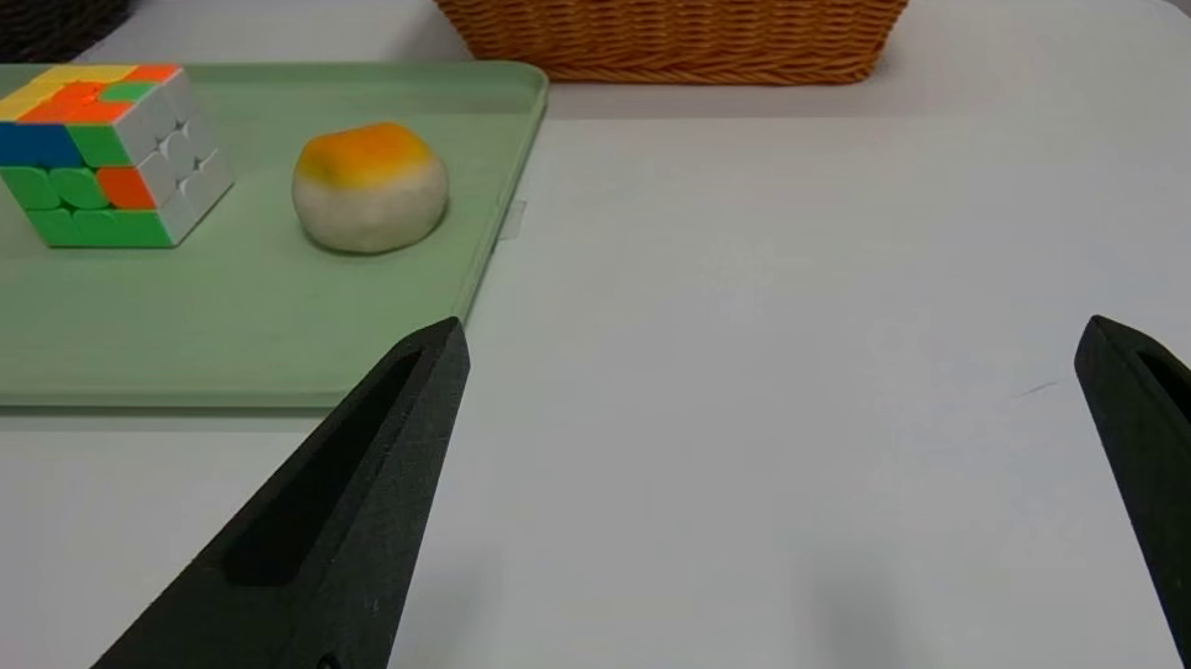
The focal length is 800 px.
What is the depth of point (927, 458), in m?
0.249
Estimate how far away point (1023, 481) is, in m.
0.242
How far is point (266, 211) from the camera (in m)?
0.354
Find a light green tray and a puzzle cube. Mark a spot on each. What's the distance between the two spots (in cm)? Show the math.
Light green tray: at (236, 320), depth ≈ 29.7 cm
Puzzle cube: at (99, 145), depth ≈ 29.9 cm
Offset across the image ≈ 8.5 cm
Depth offset = 29.9 - 29.7 = 0.2 cm
Straight-line distance = sqrt(offset across the image^2 + depth offset^2) = sqrt(8.5^2 + 0.2^2) = 8.5 cm
